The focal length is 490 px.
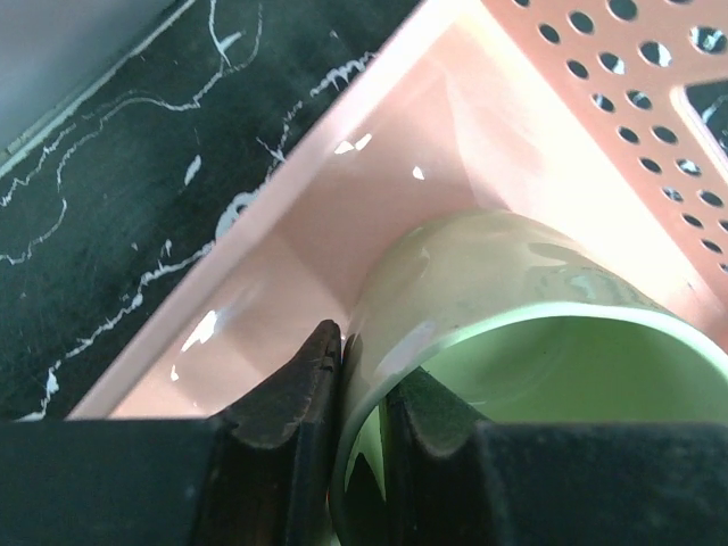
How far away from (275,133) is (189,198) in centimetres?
3.6

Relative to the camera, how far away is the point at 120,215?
0.16 m

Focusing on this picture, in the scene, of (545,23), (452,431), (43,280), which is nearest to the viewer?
(452,431)

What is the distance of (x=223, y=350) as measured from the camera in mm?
180

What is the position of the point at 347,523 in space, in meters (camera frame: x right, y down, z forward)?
(-0.003, 0.051, 0.099)

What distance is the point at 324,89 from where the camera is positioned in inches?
6.37

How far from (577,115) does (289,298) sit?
0.399 ft

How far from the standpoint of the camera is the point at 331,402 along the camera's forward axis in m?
0.10

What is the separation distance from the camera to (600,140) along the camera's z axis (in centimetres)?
17.7

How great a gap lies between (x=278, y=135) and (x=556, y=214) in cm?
10.8

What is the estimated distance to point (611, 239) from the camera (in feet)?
0.64

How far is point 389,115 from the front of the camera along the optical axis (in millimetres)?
165

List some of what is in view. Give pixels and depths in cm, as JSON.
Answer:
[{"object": "light green mug", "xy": [530, 340], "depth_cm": 15.4}, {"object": "pink basket", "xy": [439, 148], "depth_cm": 17.2}]

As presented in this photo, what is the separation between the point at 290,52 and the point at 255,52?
0.036ft

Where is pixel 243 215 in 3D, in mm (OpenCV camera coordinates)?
(-21, -10, 87)

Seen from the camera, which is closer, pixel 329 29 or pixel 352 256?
pixel 329 29

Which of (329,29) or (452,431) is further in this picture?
(329,29)

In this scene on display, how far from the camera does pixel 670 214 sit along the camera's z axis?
0.18m
